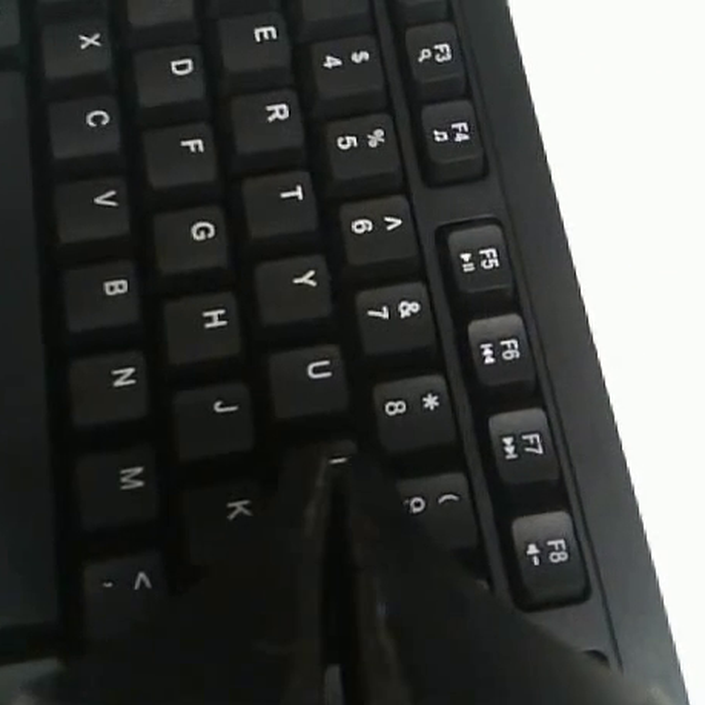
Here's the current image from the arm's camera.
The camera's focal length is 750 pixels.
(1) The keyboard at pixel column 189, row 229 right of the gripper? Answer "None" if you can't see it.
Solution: no
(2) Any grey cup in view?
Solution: no
